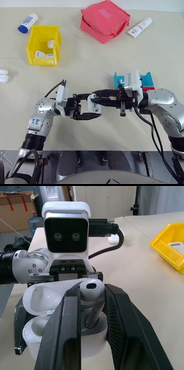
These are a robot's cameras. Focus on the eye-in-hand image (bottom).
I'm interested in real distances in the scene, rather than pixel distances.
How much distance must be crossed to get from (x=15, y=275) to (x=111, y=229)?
0.531 ft

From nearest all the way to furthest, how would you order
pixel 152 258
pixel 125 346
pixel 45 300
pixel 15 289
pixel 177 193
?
pixel 125 346, pixel 45 300, pixel 15 289, pixel 152 258, pixel 177 193

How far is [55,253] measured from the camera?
160mm

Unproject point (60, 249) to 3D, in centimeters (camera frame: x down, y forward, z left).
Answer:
(-3.0, 15.7, 3.4)

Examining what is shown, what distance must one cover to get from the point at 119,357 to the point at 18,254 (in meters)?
0.215

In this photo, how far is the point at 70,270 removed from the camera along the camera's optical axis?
0.147 m

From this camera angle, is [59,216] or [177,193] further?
[177,193]

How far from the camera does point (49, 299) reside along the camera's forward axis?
10.4 cm

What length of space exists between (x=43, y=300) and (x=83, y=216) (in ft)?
0.269

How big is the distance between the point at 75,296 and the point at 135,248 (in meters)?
0.409

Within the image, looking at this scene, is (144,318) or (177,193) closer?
(144,318)

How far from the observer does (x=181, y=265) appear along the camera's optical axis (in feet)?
1.041

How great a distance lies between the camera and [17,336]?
9.5 cm

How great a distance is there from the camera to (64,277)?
0.489 feet

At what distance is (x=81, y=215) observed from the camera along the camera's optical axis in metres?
0.136

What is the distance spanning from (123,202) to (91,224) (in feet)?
3.027

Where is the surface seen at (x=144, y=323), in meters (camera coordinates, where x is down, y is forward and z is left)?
(0.019, 0.066, -0.023)

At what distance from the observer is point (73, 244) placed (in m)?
0.155

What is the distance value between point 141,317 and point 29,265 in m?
0.199

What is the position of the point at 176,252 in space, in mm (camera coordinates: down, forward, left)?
(-57, 339, -186)

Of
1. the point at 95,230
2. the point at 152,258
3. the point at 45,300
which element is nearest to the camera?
the point at 45,300

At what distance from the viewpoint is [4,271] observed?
0.225 metres

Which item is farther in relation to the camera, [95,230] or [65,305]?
[95,230]
